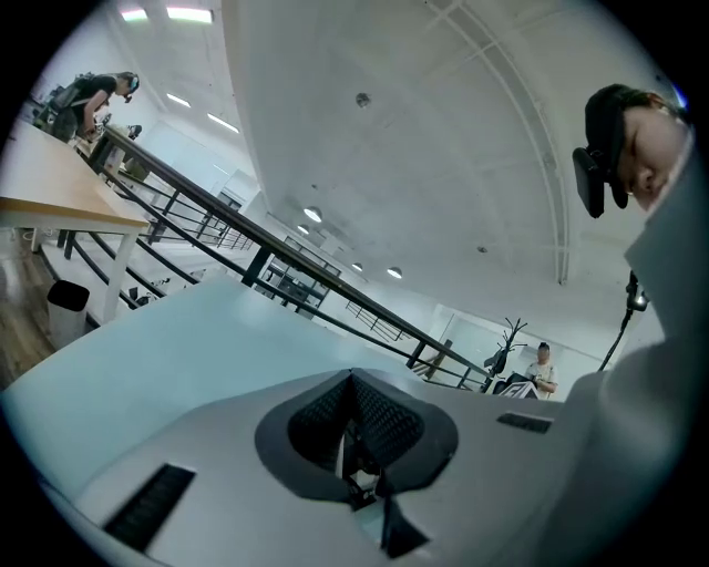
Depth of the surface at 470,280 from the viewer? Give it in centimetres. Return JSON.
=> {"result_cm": 432.3}
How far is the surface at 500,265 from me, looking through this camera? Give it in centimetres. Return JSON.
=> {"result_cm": 345.2}
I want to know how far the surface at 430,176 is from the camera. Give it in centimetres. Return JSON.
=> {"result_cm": 258.2}
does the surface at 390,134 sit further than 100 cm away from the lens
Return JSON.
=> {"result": true}
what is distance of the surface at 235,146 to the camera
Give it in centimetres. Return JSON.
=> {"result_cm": 345.1}
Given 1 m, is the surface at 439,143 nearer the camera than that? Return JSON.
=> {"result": false}
